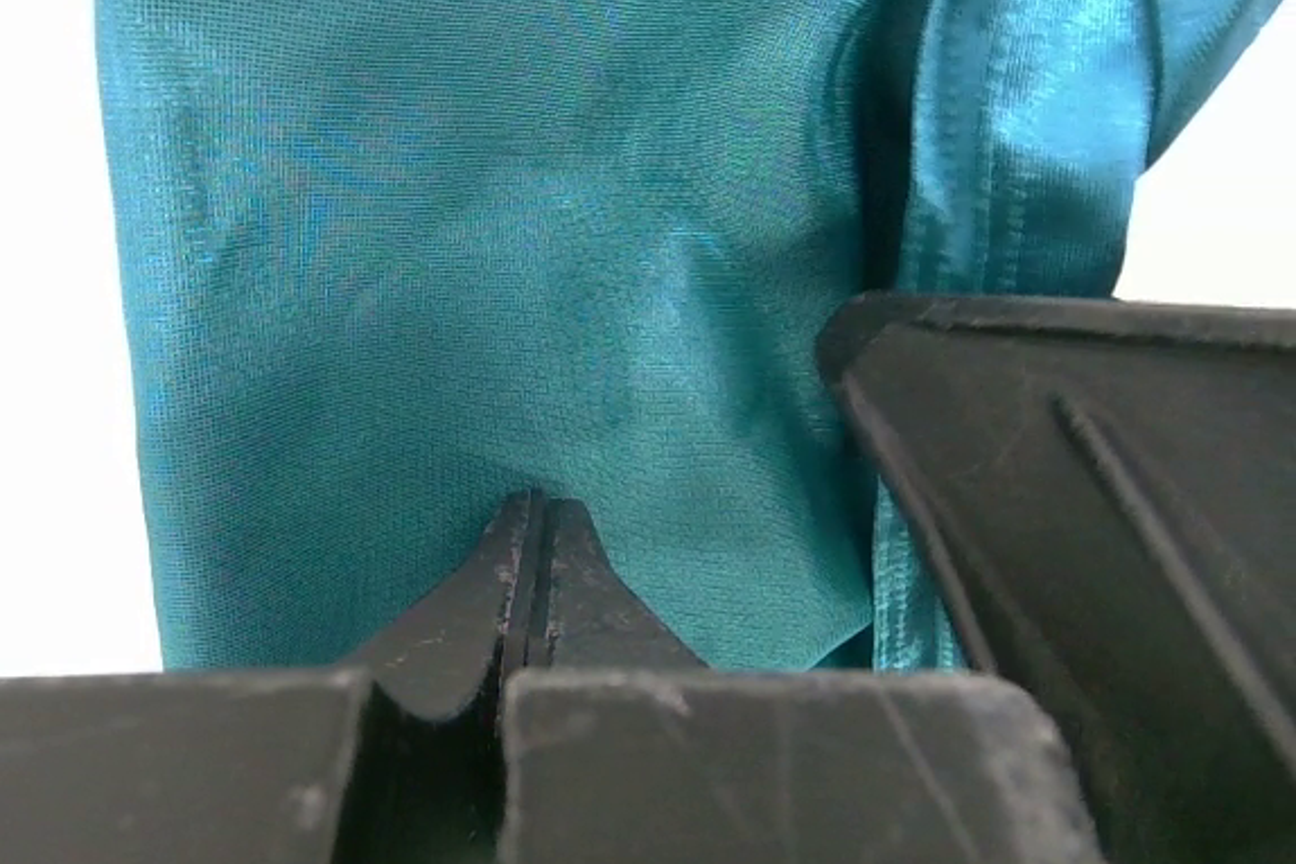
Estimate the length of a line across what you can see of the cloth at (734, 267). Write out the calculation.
Real size ≈ 14.0 cm
Opposite edges: (123, 267), (1118, 267)
Apparent size = 1118 − 123 = 995 px
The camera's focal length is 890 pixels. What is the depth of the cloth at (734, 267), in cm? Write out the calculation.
Depth = focal length × real size / apparent size = 890 × 14.0 / 995 = 12.5 cm
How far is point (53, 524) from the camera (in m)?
0.113
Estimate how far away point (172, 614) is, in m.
0.120
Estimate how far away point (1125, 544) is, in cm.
9.0
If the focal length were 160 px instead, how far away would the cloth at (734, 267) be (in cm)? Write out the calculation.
Depth = focal length × real size / apparent size = 160 × 14.0 / 995 = 2.3 cm
